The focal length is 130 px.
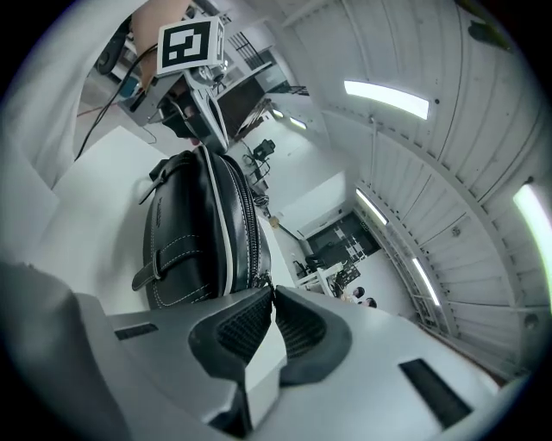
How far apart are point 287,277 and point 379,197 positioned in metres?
3.640

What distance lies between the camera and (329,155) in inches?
128.44

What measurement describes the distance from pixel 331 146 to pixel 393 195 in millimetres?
2188

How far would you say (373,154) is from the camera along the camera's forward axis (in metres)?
2.060

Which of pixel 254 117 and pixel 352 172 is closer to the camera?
pixel 352 172

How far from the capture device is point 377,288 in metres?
3.183

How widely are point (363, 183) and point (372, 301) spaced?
3.110m

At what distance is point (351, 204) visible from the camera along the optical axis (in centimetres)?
432.9

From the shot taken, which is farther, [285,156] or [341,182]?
[285,156]

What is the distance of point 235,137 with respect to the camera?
4.012m

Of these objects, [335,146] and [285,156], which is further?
[285,156]

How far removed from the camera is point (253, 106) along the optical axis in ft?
14.825

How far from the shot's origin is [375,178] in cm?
259.0

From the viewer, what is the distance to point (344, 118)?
6.273ft

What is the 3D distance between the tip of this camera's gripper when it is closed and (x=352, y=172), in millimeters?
3904

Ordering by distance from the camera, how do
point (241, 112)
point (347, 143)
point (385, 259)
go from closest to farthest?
1. point (347, 143)
2. point (385, 259)
3. point (241, 112)

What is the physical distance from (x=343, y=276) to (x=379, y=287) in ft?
10.631

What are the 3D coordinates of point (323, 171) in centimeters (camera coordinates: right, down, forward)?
(125.3, -136.2, 318.1)

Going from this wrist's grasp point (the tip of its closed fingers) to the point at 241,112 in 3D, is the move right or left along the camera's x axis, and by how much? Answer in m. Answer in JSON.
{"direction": "left", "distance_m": 1.348}

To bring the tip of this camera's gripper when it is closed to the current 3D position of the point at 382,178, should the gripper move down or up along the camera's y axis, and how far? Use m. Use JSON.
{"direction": "up", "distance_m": 1.052}

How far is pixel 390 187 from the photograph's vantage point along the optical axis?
2219mm

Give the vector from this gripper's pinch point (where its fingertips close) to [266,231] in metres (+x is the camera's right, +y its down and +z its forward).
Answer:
(-0.041, -0.008, 0.614)

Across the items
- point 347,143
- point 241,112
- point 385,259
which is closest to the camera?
point 347,143

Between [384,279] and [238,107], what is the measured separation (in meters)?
8.050

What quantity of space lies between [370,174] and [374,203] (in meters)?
0.777

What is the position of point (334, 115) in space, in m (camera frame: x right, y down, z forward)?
(1.226, -2.251, 2.114)

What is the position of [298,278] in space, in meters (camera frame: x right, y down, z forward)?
(0.546, 1.302, 2.882)
